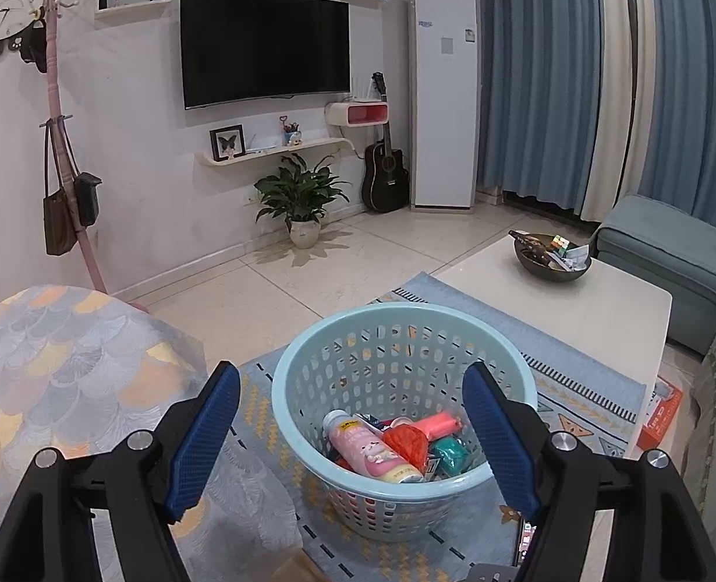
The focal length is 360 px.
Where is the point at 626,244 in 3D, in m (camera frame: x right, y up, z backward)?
(1.128, 0.185, -1.191)

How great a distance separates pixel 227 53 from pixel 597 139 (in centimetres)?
227.6

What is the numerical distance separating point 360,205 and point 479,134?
104.3 cm

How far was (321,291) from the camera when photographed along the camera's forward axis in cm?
168.4

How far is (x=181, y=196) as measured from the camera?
5.384ft

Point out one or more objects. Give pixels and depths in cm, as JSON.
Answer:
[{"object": "basket", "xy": [297, 366], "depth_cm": 37.6}]

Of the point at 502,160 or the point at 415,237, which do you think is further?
the point at 502,160

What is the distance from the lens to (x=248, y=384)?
66.5 cm

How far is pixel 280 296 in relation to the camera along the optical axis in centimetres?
165.4

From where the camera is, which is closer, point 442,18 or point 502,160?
point 442,18

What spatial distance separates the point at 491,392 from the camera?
0.096 metres

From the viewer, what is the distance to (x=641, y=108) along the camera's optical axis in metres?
1.510

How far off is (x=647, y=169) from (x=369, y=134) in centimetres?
194.6

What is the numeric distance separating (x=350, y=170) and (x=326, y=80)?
659 mm

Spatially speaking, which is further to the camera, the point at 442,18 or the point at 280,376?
the point at 442,18

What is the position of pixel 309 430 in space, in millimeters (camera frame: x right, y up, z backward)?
(-56, -163, -395)

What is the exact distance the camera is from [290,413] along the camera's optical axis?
30.8cm

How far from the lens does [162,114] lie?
4.560 feet
